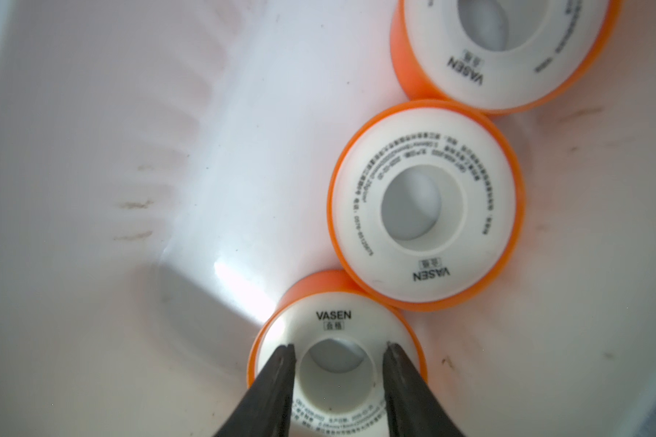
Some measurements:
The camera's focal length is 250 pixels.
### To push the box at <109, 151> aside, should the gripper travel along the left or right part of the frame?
left

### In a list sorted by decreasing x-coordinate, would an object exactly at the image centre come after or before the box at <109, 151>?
before

